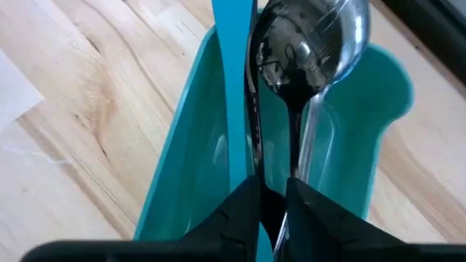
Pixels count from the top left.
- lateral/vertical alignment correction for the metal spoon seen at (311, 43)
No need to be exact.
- 2 cm to the right and 6 cm up should do it.
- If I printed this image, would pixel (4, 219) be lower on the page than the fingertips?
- Yes.
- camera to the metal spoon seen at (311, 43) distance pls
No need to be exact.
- 12 cm or so.
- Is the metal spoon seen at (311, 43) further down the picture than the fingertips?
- No.
